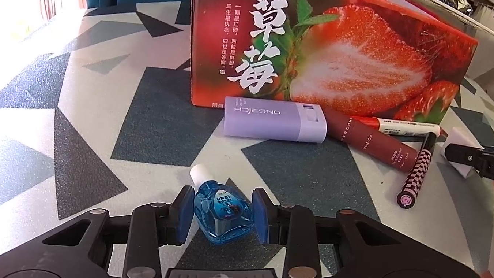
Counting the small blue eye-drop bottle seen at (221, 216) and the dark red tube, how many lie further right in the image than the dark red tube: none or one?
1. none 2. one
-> 1
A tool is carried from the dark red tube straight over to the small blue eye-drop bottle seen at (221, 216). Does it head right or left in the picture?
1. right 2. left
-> 2
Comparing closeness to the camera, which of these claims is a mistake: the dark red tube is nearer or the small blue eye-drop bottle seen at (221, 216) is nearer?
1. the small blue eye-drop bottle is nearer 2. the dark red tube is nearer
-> 2
